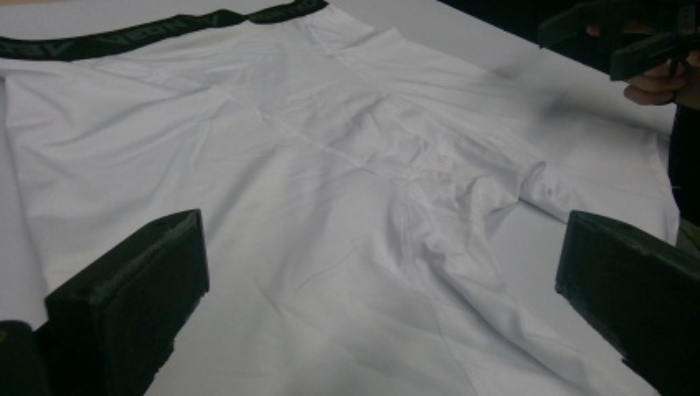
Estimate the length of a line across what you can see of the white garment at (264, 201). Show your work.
True size ≈ 44.1 cm
Edge pixels: (22, 201), (671, 201)
Size in the image = 671 - 22 = 649 px
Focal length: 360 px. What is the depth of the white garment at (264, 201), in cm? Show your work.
Distance from the camera = focal length × true size / size in the image = 360 × 44.1 / 649 = 24.5 cm
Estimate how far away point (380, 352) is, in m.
0.156
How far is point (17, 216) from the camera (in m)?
0.164
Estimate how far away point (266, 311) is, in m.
0.158
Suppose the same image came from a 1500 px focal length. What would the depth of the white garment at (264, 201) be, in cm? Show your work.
Distance from the camera = focal length × true size / size in the image = 1500 × 44.1 / 649 = 101.9 cm
